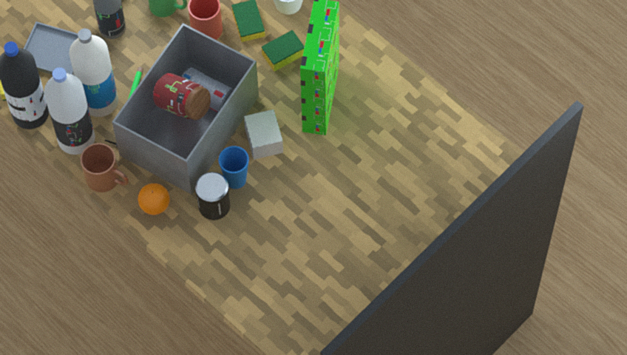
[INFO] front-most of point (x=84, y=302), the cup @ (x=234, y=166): The cup @ (x=234, y=166)
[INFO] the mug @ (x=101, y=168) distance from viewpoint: 4.47 m
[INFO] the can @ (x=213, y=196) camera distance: 4.32 m
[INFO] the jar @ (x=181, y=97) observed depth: 4.34 m
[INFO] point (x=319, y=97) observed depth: 4.35 m
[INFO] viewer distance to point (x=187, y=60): 4.59 m
